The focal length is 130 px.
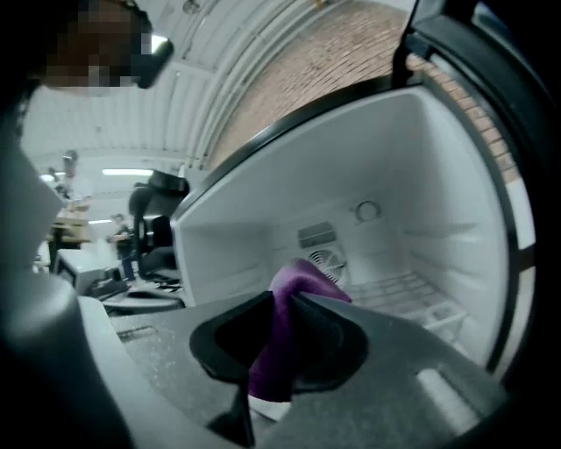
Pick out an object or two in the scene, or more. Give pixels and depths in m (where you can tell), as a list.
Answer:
- purple fabric cloth [285, 333]: 0.099 m
- open fridge [412, 167]

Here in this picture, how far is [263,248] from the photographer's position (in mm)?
368

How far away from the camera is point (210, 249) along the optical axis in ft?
0.846

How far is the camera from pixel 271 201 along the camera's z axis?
0.699 feet

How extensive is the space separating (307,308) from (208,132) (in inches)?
105.00

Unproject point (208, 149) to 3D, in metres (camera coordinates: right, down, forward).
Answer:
(-1.404, -1.508, 2.163)

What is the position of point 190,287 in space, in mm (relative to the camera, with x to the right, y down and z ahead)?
(-162, 107, 201)

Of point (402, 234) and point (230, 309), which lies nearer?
point (230, 309)

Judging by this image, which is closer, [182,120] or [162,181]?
[162,181]

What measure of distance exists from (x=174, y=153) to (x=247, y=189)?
342.7 cm

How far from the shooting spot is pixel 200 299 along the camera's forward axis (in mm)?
208

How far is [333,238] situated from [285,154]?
0.213 meters

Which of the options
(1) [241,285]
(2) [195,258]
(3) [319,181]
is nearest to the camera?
(3) [319,181]

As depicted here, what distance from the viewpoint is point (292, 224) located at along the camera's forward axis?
0.323m

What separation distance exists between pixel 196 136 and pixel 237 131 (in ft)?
3.242

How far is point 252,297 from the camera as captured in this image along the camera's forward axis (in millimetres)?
96

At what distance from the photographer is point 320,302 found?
8.6 cm

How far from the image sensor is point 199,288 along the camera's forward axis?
213 mm
